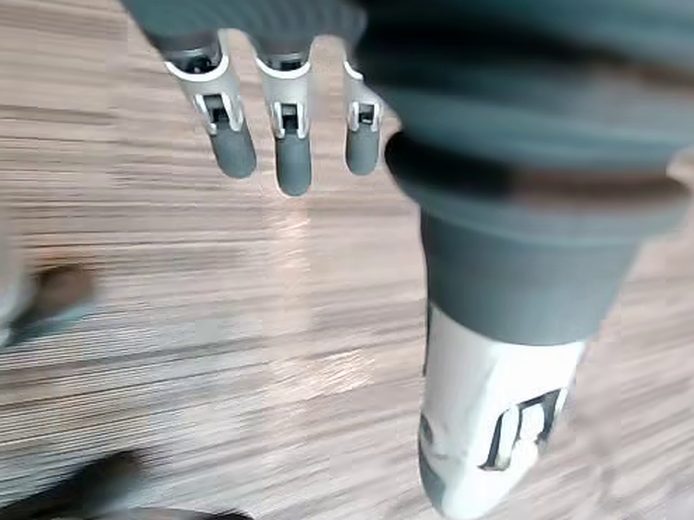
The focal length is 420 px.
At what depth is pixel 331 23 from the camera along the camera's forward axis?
0.068m

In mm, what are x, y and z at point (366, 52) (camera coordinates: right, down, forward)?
(3, -31, 62)

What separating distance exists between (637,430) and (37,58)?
132.7 centimetres

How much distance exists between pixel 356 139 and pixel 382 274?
555mm

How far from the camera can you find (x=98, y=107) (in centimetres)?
55.4

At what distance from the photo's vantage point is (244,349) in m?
0.618

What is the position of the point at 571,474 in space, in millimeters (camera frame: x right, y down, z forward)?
(481, 460, 887)

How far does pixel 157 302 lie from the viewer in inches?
22.63

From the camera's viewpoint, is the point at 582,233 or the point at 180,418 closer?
the point at 582,233

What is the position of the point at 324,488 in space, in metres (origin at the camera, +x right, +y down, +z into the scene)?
(-0.036, 0.358, 0.661)

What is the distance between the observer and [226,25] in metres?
0.078

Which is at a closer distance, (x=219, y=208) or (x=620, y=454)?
(x=219, y=208)

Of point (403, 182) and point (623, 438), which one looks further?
point (623, 438)

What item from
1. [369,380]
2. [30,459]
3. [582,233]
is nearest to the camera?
[582,233]

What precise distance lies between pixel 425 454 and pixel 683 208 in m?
0.080

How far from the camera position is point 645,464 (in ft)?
3.211

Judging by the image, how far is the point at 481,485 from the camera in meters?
0.103

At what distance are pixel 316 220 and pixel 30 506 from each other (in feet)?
1.673

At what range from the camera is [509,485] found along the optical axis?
10.8 centimetres

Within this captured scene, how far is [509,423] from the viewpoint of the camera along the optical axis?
88 millimetres

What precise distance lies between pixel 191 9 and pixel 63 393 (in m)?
0.600

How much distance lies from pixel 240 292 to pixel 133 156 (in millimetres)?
227

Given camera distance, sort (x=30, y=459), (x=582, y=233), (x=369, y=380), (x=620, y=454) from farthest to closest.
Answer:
(x=620, y=454) > (x=369, y=380) > (x=30, y=459) > (x=582, y=233)
